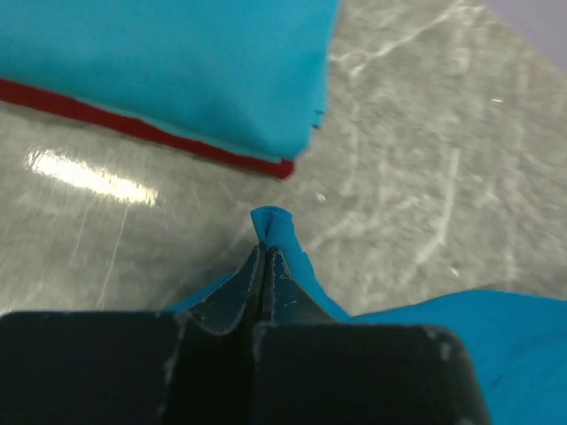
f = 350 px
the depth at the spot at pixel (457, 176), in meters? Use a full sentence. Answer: Along the camera's viewing axis, the spot at pixel (457, 176) is 0.359 m out.
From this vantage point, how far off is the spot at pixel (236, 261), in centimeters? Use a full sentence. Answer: In camera coordinates, the spot at pixel (236, 261) has a depth of 26.2 cm.
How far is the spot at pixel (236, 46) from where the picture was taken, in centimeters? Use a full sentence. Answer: The z-distance from the camera to the spot at pixel (236, 46) is 18.2 cm.
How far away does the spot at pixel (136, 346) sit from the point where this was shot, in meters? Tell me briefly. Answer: The depth of the spot at pixel (136, 346) is 0.032 m.
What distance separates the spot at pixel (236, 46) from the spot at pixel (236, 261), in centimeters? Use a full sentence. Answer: The vector from the spot at pixel (236, 46) to the spot at pixel (236, 261) has a length of 14.8 cm.
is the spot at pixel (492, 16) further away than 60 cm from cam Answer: No
